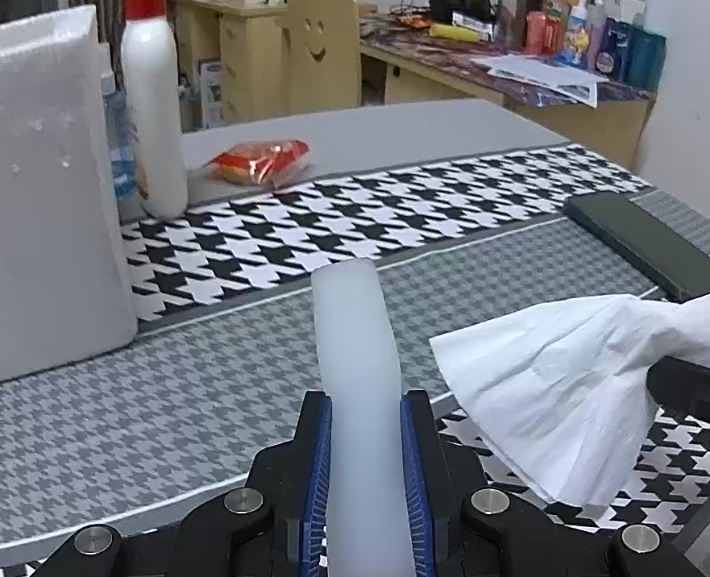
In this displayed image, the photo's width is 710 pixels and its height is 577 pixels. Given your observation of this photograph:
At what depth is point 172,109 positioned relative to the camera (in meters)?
0.304

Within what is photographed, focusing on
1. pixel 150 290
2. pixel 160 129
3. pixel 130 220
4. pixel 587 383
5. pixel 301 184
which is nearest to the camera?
pixel 587 383

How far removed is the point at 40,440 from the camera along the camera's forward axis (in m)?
0.190

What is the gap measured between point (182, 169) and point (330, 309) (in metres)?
0.241

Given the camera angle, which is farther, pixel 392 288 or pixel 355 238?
pixel 355 238

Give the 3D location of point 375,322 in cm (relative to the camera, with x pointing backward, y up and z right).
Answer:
(-14.3, -1.0, 0.6)

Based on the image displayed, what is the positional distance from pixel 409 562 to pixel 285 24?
1.456 metres

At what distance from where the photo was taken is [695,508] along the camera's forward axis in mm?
176

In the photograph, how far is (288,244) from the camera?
32.9cm

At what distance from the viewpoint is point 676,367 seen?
0.147 m

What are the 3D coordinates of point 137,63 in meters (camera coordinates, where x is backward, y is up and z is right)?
(-0.275, 0.145, -0.141)

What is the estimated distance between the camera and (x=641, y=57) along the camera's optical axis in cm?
92.3

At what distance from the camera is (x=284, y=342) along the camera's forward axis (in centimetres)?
25.6

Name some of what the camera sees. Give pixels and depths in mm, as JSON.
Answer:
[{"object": "white translucent foam strip", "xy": [355, 361], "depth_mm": 132}, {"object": "white pump bottle", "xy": [151, 112], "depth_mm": 296}, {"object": "red snack packet", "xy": [259, 160], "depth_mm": 386}, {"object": "tissue", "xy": [569, 370], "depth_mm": 162}]

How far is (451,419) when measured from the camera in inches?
8.75

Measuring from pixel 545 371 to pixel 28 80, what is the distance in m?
0.219

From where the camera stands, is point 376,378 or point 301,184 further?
point 301,184

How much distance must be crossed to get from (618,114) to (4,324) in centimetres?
111.0
